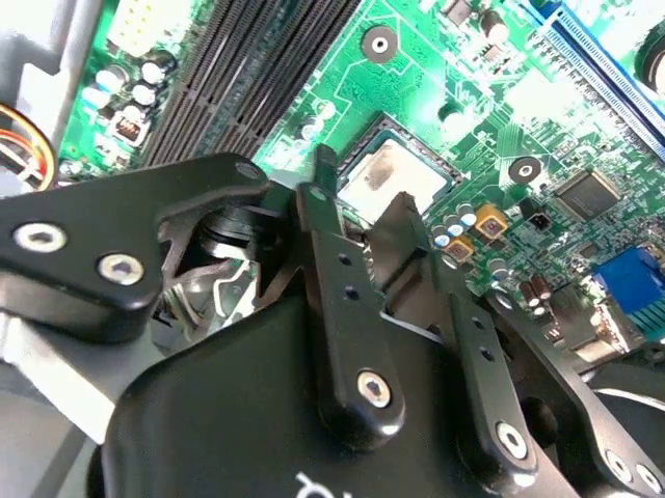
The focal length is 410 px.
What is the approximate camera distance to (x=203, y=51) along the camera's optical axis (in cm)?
13.9

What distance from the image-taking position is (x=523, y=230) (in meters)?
0.182

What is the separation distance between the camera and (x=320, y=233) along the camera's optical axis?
3.84 inches

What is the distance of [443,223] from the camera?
182 millimetres

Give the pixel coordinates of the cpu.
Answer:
[399,177]

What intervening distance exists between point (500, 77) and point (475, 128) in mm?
19

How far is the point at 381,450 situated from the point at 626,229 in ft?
0.555

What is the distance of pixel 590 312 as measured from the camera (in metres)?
0.189

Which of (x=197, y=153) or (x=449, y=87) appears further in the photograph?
(x=197, y=153)

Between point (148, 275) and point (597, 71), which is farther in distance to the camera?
point (597, 71)

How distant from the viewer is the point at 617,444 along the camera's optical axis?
0.089 metres

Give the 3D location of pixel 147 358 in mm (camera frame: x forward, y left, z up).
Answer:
(69, 31, -19)

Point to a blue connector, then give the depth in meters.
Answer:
(630, 285), 0.174 meters

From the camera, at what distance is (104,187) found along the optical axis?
7.9cm

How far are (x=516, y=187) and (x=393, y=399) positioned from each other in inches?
5.17

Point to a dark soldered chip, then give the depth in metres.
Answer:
(587, 192), 0.164 metres

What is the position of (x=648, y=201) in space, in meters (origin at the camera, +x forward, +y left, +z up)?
(0.167, -0.131, 0.019)

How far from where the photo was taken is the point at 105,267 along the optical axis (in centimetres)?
6.5

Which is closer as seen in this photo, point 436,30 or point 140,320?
point 140,320
